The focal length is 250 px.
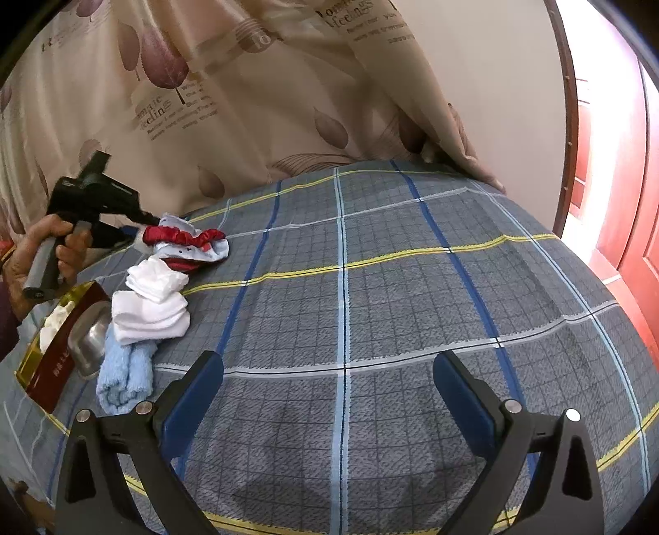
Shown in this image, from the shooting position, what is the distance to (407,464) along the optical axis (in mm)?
97

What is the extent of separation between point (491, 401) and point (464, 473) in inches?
2.28

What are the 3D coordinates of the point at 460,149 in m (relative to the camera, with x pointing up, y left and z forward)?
(0.180, -0.182, 0.284)

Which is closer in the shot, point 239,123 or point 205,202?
point 239,123

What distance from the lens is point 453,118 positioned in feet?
0.837

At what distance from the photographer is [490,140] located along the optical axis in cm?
41.6

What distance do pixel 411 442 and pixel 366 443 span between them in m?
0.023

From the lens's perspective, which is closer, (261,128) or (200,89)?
(200,89)

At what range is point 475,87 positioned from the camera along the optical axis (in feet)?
1.123

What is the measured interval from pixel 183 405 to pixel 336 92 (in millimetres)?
458

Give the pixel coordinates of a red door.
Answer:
[618,198]

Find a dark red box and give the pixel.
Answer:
(51, 375)

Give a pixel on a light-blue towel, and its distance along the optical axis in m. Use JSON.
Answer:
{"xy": [125, 377], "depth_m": 0.144}

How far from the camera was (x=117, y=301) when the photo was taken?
17.0 centimetres

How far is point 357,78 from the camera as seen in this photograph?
33.2cm

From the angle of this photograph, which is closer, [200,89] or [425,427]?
[425,427]

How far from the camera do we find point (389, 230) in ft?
0.879

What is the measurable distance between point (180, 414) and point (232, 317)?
0.160 m

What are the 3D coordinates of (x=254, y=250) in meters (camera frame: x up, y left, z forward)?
(0.036, 0.093, 0.306)

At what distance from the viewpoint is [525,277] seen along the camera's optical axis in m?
0.169

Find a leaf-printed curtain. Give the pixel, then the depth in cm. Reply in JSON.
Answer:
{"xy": [247, 103], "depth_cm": 35.2}
